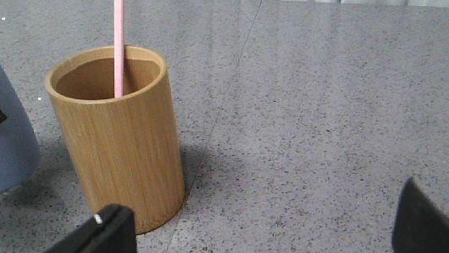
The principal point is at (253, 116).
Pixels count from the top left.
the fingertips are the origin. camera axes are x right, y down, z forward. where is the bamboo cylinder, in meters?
(-0.092, -0.016, 0.167)
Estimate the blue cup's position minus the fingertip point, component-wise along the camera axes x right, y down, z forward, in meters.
(-0.190, -0.003, 0.210)
